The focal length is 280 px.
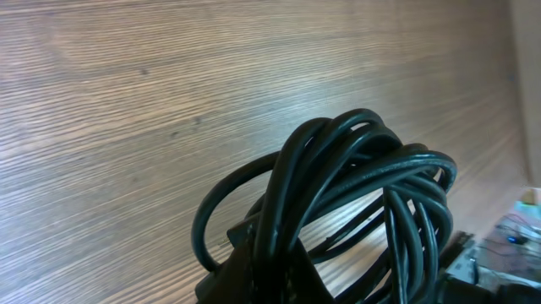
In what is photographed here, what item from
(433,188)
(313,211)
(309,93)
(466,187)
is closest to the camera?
(313,211)

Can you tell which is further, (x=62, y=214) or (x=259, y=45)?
(x=259, y=45)

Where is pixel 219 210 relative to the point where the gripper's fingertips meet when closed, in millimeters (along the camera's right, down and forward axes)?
(-50, 23, 175)

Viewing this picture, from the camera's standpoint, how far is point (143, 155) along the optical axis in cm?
23.5

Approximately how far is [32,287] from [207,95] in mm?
201

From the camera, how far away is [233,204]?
279 millimetres

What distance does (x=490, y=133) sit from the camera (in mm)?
598

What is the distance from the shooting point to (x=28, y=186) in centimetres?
19.6

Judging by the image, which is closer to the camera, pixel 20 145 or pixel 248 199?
pixel 20 145

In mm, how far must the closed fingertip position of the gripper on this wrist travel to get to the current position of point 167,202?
177

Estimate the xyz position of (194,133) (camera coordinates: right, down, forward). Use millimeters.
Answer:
(-72, -18, 259)

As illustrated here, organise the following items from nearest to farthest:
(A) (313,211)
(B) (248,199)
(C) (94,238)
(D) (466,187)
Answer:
(A) (313,211) → (C) (94,238) → (B) (248,199) → (D) (466,187)

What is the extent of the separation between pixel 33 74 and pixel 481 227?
757 millimetres

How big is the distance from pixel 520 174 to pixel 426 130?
0.444 meters

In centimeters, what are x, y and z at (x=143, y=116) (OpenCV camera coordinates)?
(-11.0, -3.2, 23.5)

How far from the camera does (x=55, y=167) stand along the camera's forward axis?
0.668 feet

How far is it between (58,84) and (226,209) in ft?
0.568

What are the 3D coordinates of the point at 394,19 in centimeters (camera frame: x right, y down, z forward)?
(18.9, -20.6, 41.8)

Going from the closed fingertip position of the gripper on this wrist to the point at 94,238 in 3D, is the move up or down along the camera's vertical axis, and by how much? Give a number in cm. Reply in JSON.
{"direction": "down", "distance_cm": 3.5}

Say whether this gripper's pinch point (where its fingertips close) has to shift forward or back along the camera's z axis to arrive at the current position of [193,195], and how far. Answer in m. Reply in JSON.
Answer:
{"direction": "forward", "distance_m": 0.163}

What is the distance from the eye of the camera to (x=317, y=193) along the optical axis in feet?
0.292

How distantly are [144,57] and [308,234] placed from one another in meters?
0.256

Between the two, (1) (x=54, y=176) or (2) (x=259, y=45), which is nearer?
(1) (x=54, y=176)

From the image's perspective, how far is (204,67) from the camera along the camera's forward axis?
0.264 m

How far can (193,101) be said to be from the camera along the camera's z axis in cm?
25.8

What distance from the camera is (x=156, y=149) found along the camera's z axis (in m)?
0.241

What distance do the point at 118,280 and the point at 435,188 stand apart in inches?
9.54
